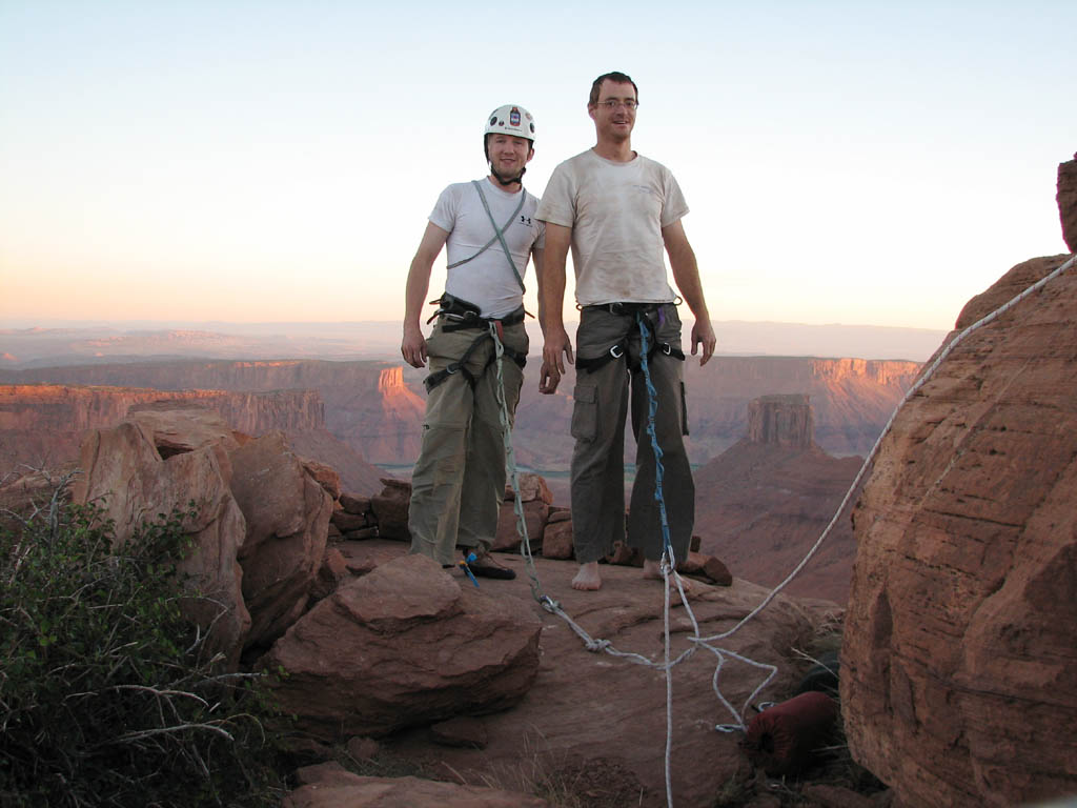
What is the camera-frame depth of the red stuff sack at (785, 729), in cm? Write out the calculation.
Edge pixels: (744, 730), (836, 730)
True span parallel to the image plane: about 31.6 cm
Span in pixels = 836 - 744 = 92 px
Focal length: about 870 px
Depth = focal length * true span / span in pixels = 870 * 31.6 / 92 = 298.8 cm
